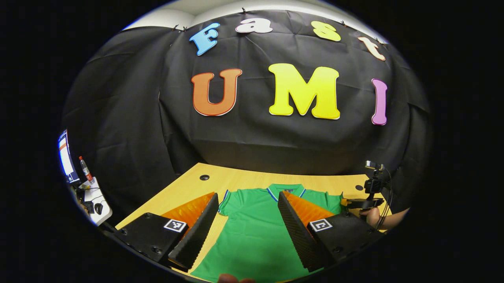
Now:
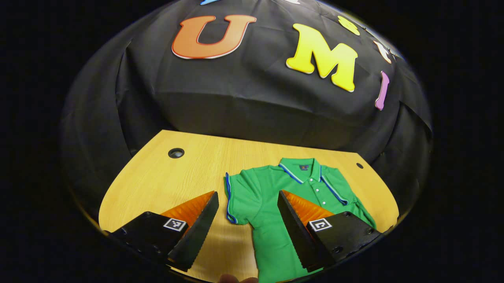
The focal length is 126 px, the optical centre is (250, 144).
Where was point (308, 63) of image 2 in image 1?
[287, 105]
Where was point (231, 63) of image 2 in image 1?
[233, 119]
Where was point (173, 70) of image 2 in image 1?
[199, 125]
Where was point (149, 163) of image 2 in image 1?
[187, 182]
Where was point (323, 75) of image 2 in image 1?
[302, 113]
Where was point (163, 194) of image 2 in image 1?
[191, 197]
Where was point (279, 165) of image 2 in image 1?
[267, 188]
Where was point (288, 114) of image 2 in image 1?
[278, 150]
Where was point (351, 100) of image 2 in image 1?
[337, 127]
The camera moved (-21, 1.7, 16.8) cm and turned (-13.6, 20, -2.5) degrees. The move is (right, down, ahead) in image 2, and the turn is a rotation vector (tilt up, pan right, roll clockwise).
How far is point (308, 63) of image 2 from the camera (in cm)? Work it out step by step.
Match in image 1: (287, 105)
Lens distortion: too large to triangulate
Depth by eye ~ 32.6 cm
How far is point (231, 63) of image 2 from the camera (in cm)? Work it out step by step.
Match in image 1: (233, 119)
Lens distortion: too large to triangulate
Depth by eye ~ 32.7 cm
